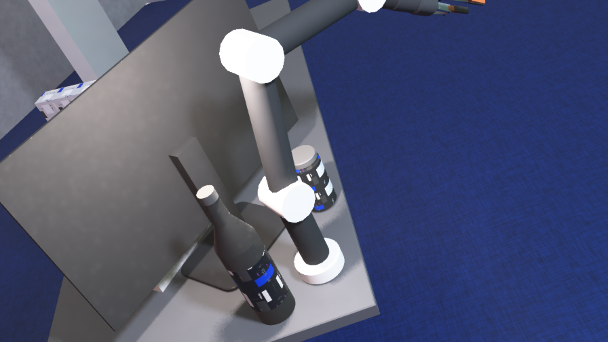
Which is the far one, the surface at <252, 279> or the jar located at <314, 176>?
Answer: The jar located at <314, 176>.
What distance separates the monitor located at <144, 165> from the camera?
Answer: About 111.9 centimeters.
Find the depth of the bottle located at <248, 262>.
Answer: About 103.9 centimeters.
